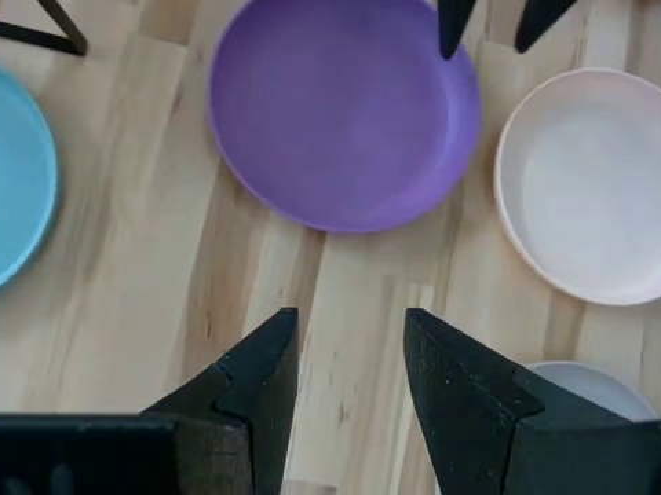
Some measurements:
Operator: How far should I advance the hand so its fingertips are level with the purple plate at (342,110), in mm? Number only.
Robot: 258
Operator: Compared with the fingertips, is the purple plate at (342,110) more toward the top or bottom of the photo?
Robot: top
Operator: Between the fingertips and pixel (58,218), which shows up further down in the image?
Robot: the fingertips
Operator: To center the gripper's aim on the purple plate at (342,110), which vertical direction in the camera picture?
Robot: up
